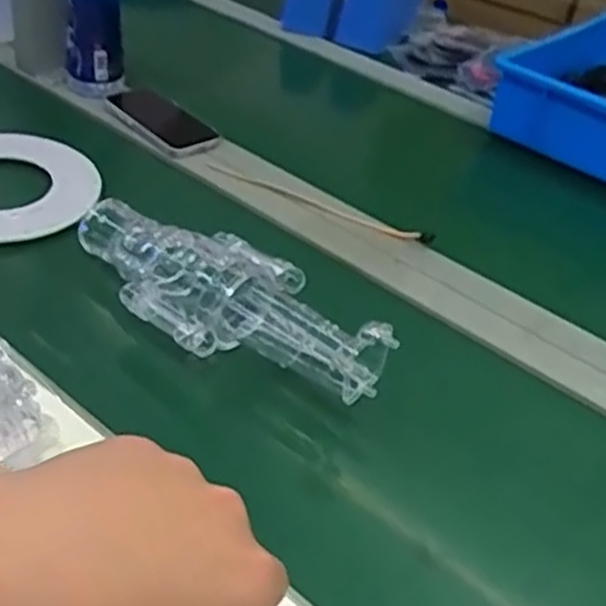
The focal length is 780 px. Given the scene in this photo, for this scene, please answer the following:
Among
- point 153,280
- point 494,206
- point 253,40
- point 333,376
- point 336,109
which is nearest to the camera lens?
point 333,376

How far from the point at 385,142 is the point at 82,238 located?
80.8cm

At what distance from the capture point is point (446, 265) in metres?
0.76

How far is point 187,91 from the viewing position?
1247 millimetres

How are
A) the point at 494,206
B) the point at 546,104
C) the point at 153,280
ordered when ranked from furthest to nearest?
the point at 494,206, the point at 546,104, the point at 153,280

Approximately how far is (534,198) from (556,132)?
12.3 cm

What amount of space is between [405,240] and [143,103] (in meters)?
0.38

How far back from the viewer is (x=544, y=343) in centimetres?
70.6

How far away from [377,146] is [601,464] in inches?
30.63

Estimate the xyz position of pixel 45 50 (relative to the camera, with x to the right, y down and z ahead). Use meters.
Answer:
(-0.350, -0.343, 1.040)

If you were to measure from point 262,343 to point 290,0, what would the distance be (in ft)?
2.39

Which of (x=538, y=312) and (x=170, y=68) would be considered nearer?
(x=538, y=312)

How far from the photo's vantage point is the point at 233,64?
1.24m

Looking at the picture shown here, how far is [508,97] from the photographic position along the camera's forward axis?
96.4 cm

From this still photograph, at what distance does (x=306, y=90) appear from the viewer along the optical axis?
4.262 ft

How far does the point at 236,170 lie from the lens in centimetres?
88.1

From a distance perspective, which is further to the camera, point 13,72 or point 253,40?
point 253,40

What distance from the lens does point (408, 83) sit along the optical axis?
3.648 ft

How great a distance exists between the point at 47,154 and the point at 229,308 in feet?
1.14

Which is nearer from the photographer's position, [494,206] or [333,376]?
[333,376]

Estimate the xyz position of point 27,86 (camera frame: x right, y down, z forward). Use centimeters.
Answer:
(-33.5, -26.3, 93.0)

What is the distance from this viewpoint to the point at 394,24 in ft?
3.98

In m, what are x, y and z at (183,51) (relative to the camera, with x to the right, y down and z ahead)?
(-0.178, -0.375, 1.159)
